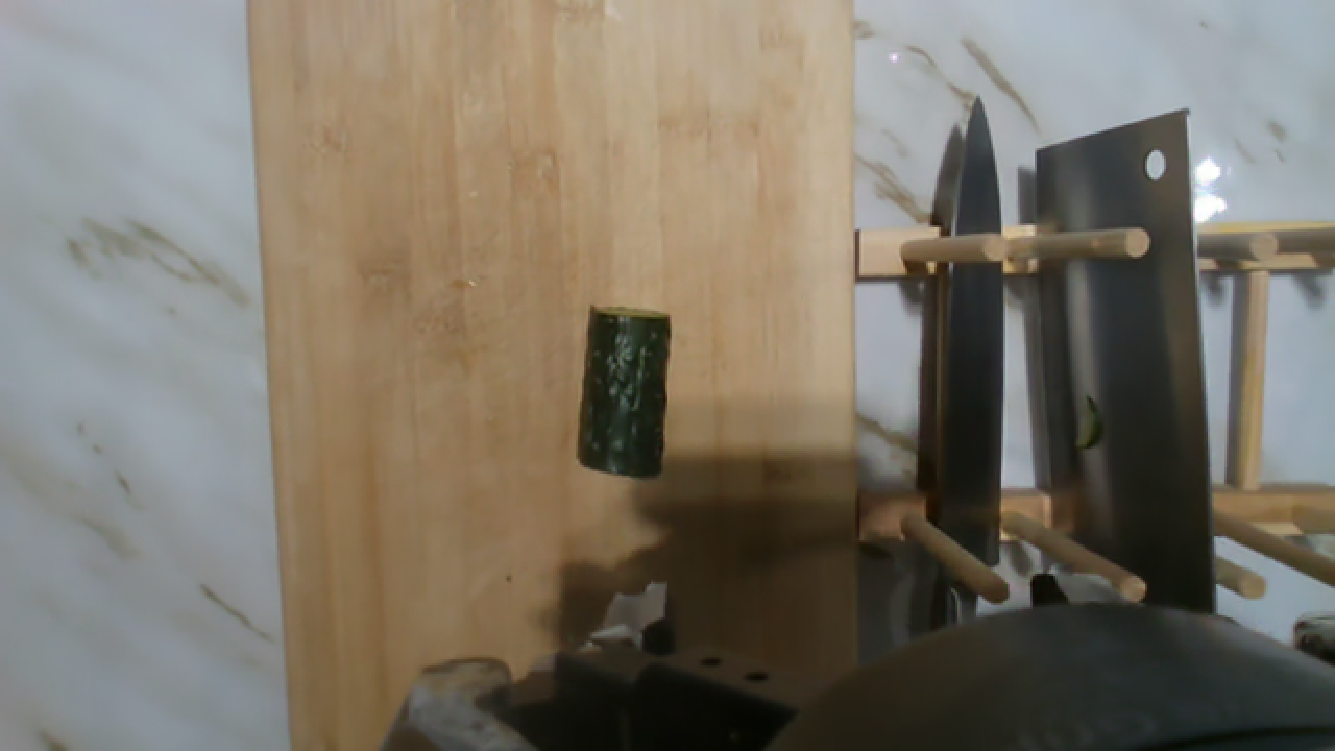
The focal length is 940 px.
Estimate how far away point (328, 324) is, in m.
0.37
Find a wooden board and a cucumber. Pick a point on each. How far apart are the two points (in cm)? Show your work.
Wooden board: pixel (545, 157), depth ≈ 37.3 cm
Cucumber: pixel (622, 407), depth ≈ 35.0 cm
Difference across the image ≈ 10.3 cm
Depth difference = 37.3 - 35.0 = 2.3 cm
Straight-line distance = √(difference across the image² + depth difference²) = √(10.3² + 2.3²) = 10.6 cm
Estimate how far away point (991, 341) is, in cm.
37.8
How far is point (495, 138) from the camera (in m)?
0.37
